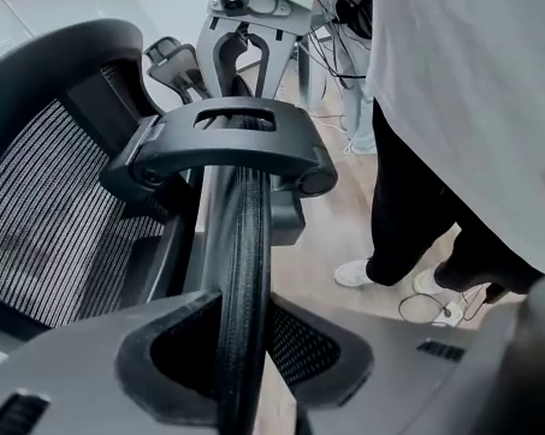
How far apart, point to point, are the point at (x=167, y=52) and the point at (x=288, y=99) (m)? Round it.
1.25 metres
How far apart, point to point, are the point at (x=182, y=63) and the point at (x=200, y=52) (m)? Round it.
1.51 metres
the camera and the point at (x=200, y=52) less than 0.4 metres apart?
yes
